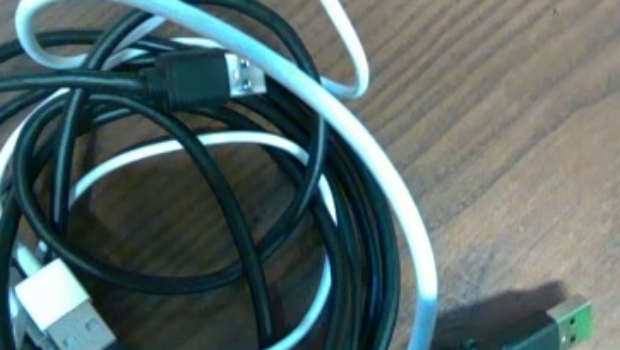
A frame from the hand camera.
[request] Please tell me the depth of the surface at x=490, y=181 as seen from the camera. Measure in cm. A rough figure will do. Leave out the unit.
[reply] 16
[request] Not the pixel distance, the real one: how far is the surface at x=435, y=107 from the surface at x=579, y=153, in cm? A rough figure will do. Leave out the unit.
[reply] 4
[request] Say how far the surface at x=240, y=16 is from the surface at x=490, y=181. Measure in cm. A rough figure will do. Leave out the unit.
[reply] 9
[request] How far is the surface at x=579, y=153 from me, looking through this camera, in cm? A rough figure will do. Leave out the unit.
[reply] 16
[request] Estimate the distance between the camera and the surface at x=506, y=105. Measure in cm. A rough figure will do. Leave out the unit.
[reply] 17
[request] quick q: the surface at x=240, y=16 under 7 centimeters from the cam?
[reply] no
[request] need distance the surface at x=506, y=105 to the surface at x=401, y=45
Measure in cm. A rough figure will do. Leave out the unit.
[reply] 4
